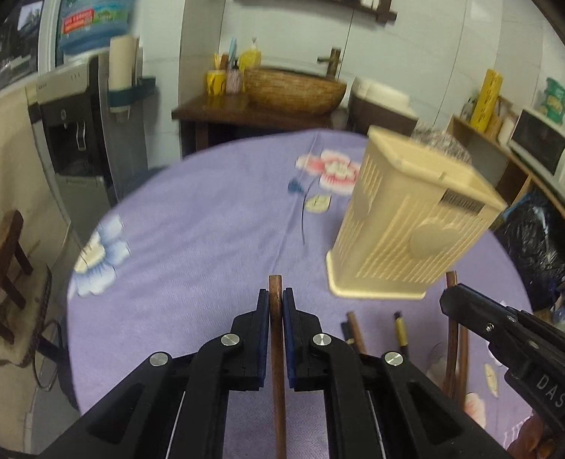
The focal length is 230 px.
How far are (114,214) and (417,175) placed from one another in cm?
33.1

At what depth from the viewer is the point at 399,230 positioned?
0.544ft

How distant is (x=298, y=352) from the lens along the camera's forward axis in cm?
7.2

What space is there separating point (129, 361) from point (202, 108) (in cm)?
74.7

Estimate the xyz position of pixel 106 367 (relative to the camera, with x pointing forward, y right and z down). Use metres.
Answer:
(0.130, -0.154, 0.120)

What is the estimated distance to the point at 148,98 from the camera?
0.655m

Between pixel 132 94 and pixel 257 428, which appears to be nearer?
pixel 257 428

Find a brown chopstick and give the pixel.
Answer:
(277,379)

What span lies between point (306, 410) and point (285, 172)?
0.347 metres

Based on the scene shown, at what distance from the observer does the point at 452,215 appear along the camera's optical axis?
150 mm

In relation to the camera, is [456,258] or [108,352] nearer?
[108,352]

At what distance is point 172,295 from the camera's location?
199 millimetres

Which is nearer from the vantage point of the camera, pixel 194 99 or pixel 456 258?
pixel 456 258

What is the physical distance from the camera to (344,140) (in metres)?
0.520

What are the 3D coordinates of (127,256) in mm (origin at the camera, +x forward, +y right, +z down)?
(218, -174, 29)

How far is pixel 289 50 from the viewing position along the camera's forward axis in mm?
842

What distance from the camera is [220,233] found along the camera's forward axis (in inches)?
10.45

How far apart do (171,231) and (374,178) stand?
22.5cm
